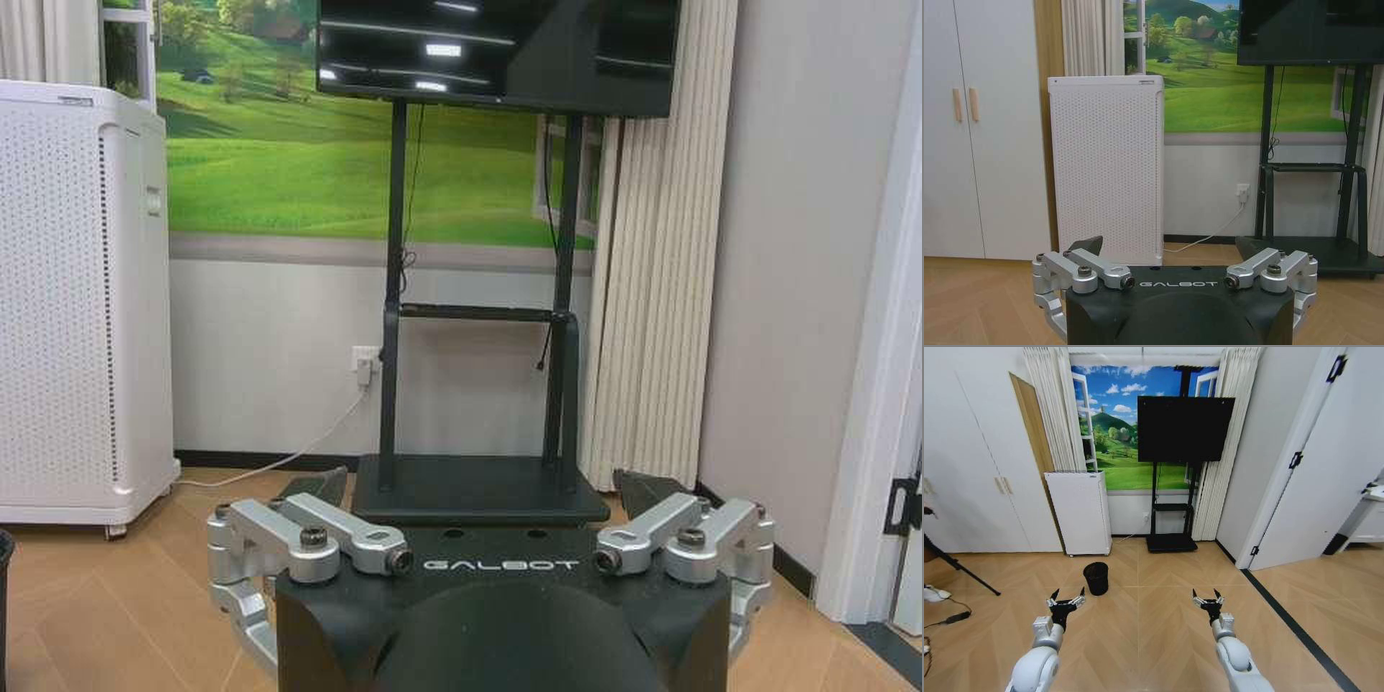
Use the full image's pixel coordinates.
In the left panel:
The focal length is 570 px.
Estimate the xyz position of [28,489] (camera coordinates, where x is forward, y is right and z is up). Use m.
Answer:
(1.324, -1.012, -0.330)

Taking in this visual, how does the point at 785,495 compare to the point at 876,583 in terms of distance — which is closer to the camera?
the point at 876,583

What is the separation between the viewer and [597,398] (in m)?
1.75

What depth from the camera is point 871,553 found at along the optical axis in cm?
122.2

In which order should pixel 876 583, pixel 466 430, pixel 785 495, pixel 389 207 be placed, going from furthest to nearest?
1. pixel 466 430
2. pixel 389 207
3. pixel 785 495
4. pixel 876 583

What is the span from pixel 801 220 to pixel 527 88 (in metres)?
0.77

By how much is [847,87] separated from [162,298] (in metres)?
1.74

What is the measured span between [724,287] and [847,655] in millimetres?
990

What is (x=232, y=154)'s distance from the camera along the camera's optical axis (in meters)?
1.71

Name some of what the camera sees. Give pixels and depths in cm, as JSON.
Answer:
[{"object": "wall plug", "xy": [364, 358], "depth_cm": 182.2}]

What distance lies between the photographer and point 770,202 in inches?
58.98

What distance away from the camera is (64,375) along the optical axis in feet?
4.21

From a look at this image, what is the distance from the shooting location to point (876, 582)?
123.6cm

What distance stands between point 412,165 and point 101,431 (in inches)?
44.08

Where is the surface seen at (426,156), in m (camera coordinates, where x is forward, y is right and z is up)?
(1.741, -0.085, 0.601)

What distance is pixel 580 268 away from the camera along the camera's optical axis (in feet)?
5.98

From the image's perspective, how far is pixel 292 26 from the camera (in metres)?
1.66

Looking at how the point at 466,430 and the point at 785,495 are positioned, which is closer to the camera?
the point at 785,495
